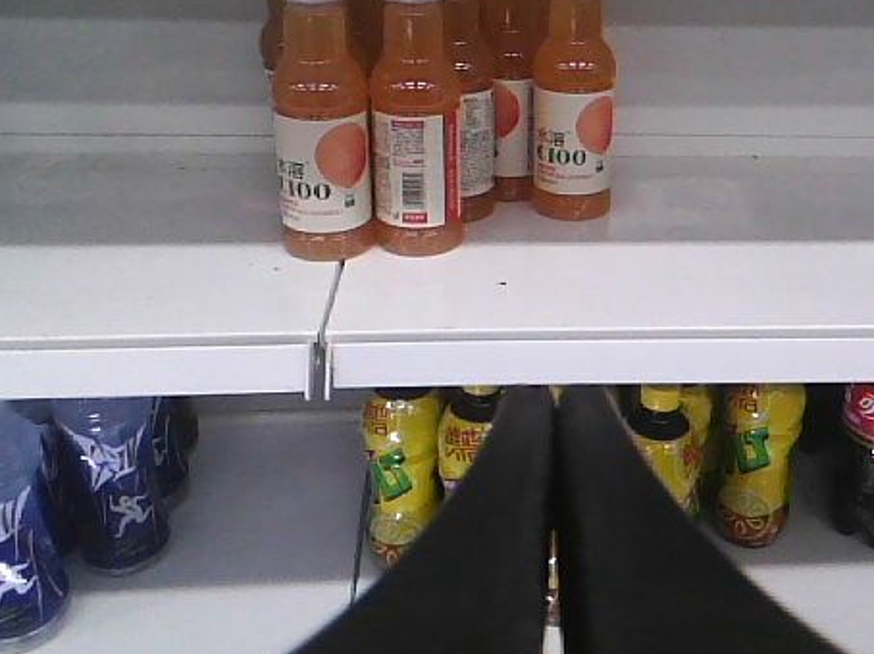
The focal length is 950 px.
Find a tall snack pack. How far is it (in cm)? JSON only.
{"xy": [761, 414], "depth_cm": 78.6}
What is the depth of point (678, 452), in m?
0.708
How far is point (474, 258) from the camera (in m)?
0.684
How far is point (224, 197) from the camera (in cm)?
77.3
